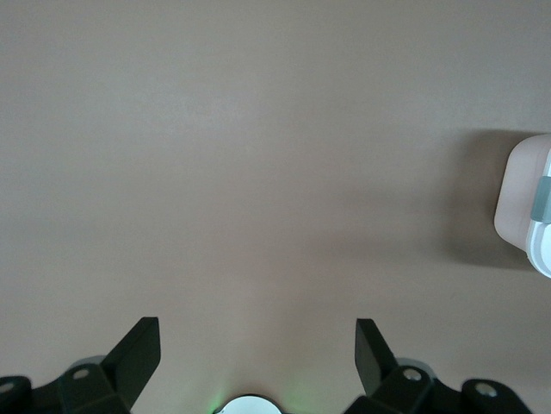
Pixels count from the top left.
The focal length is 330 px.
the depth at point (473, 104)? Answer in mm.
594 millimetres
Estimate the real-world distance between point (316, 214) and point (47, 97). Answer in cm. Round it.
55 centimetres
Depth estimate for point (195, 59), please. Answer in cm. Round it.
60 centimetres
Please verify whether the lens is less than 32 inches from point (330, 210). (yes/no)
yes
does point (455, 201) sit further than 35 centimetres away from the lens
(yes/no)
yes
